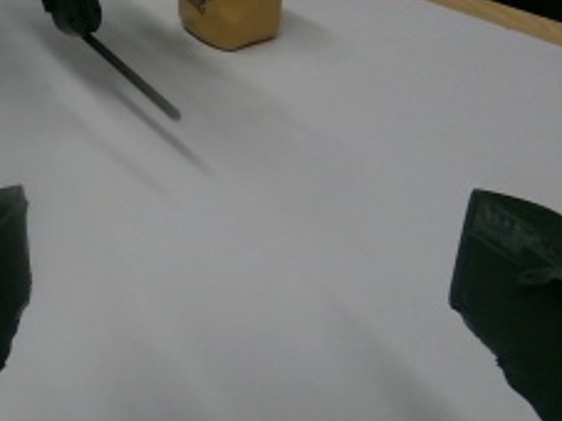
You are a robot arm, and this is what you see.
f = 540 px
Query: The spot at pixel (8, 127) or the spot at pixel (318, 340): which one is farther away from the camera?
Result: the spot at pixel (8, 127)
Query: Let me check the distance from the spot at pixel (439, 125) to the spot at pixel (8, 127).
Result: 10.3 inches
Query: how far past the spot at pixel (283, 367) is the spot at pixel (439, 125), depth-wise
Result: 5.2 inches
